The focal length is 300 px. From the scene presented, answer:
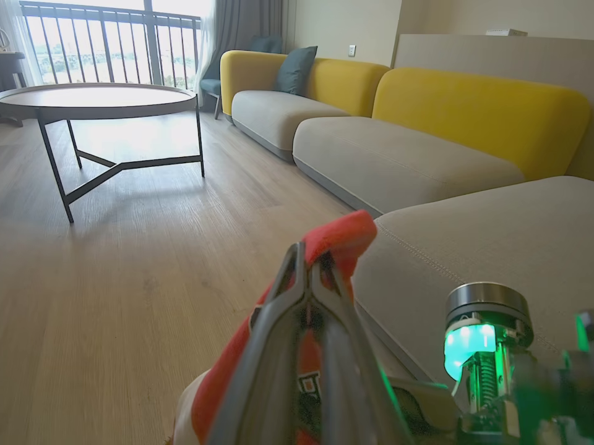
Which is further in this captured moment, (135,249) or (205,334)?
(135,249)

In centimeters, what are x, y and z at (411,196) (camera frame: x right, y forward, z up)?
(41.8, 108.5, 9.7)

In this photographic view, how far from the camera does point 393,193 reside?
3.826 ft

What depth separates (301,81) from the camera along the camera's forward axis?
2551 mm

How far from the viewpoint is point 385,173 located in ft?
3.920

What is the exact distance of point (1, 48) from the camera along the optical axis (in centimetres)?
227.8

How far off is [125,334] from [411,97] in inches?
67.82

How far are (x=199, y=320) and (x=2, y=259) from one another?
75.3 cm

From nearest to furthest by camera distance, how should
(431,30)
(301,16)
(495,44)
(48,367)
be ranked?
(48,367) < (495,44) < (431,30) < (301,16)

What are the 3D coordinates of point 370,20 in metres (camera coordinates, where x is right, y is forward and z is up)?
(0.565, 2.261, 1.573)

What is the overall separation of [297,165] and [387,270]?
1.299 metres

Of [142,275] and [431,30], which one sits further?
[431,30]

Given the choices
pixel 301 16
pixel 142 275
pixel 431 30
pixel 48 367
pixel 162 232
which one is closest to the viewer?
pixel 48 367

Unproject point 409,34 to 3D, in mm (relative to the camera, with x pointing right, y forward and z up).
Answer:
(776, 2006, 1312)

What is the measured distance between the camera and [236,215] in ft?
4.604

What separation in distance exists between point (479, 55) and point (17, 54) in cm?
326.0

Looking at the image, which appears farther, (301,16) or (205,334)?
(301,16)

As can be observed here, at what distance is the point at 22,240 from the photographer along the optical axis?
1.156 m

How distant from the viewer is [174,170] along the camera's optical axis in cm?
183.7

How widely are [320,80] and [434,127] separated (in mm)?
1201

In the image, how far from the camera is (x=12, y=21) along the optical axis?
245.7 cm

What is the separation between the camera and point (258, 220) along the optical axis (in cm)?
136.3

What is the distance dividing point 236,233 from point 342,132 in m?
0.726
